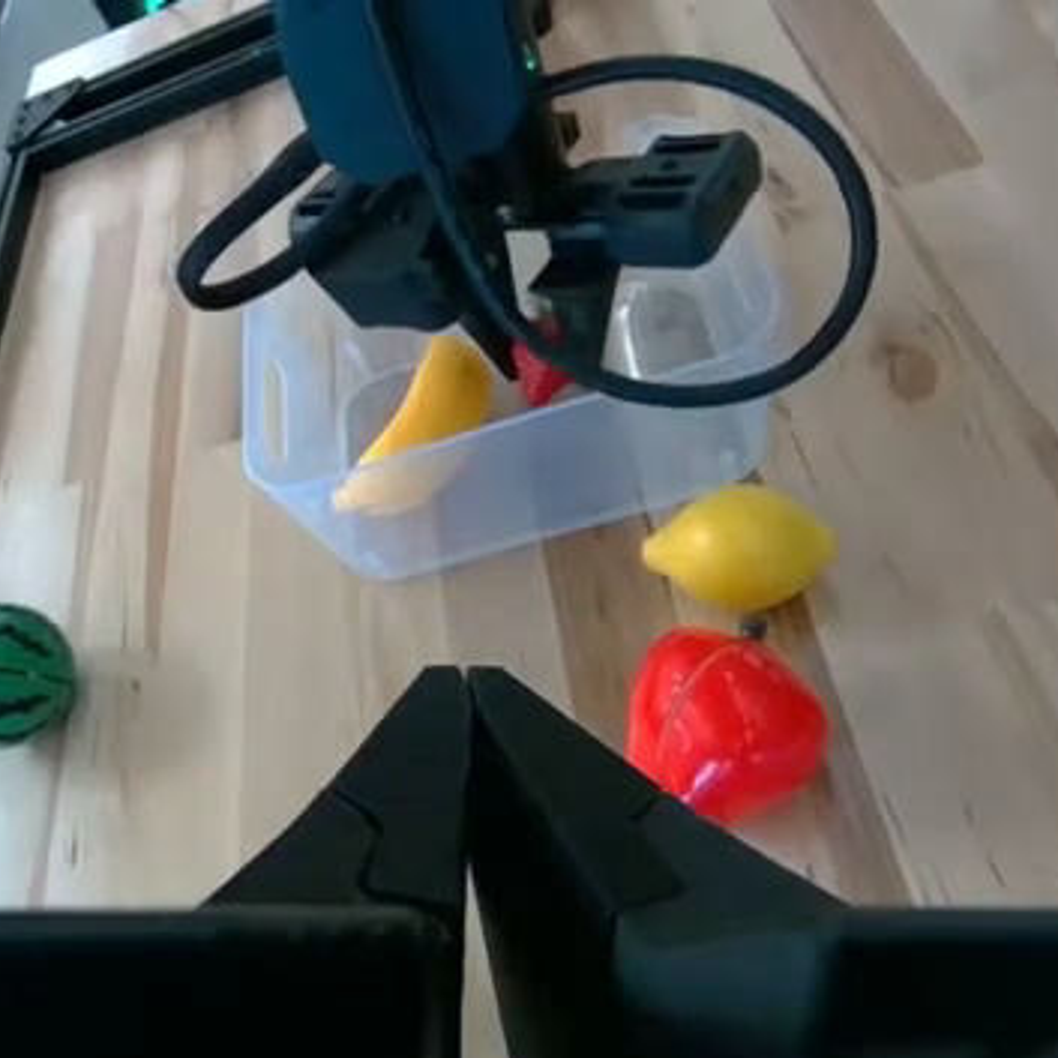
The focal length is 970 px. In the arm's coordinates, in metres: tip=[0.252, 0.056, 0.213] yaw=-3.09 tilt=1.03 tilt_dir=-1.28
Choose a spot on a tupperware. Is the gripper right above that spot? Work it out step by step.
Tupperware: pixel (481, 478)
Spot straight below the gripper: (718, 1047)
Gap right in the image ~ -0.044 m
Gap up in the image ~ 0.183 m
Image right, in the arm's axes = (cos(yaw), sin(yaw)) = (cos(-3.09), sin(-3.09)) = (-0.999, -0.052)
Image up, in the arm's axes = (-sin(yaw), cos(yaw)) = (0.052, -0.999)
Move = gap right * image right + gap up * image up = -0.044 * (-0.999, -0.052) + 0.183 * (0.052, -0.999) = (0.053, -0.181) m
New position = tip + move = (0.252, 0.056) + (0.053, -0.181) = (0.305, -0.125) m
Length of the move = sqrt(0.053**2 + (-0.181)**2) = 0.189 m
Lined up (within 0.02 m)? 0.189 >= 0.02, so no
